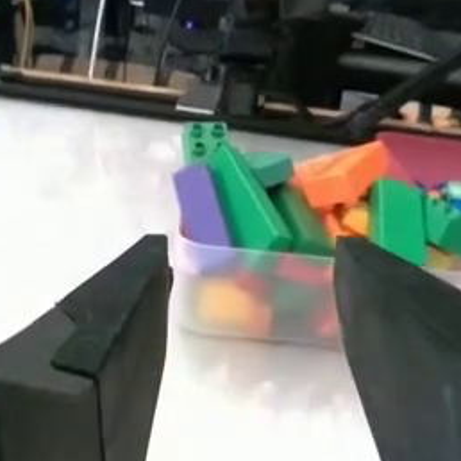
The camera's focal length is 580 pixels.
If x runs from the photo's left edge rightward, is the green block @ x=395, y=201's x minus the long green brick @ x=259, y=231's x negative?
no
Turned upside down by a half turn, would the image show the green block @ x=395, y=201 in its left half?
yes
